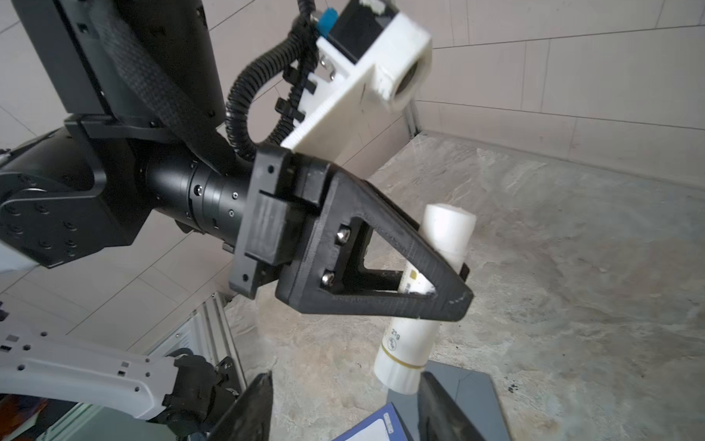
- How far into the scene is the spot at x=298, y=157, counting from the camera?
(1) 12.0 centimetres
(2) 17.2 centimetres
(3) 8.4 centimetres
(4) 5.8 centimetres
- (1) 12.0 centimetres
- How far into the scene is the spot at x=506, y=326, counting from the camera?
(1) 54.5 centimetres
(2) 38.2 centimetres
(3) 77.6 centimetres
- (2) 38.2 centimetres
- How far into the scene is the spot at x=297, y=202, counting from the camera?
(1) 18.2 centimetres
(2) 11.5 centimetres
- (2) 11.5 centimetres
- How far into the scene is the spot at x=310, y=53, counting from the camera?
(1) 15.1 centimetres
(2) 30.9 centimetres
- (1) 15.1 centimetres
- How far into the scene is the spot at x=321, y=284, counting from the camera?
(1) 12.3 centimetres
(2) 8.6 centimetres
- (1) 12.3 centimetres
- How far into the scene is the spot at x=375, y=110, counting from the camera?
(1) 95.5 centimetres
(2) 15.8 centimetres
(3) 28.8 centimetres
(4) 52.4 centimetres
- (2) 15.8 centimetres
